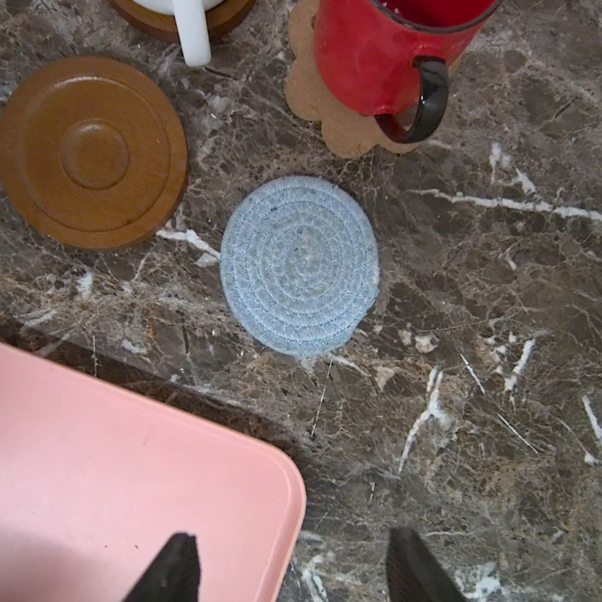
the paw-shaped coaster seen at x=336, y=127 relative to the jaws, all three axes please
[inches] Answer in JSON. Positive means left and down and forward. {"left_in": -1.2, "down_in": -2.8, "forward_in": 9.2}
